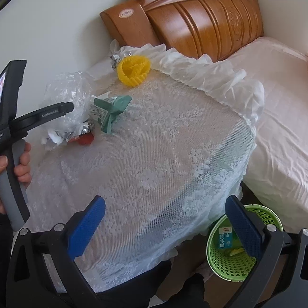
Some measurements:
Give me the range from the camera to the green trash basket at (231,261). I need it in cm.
~42.5 cm.
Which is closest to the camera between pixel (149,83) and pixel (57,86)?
Pixel (57,86).
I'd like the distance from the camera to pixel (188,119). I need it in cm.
~21.9 cm.
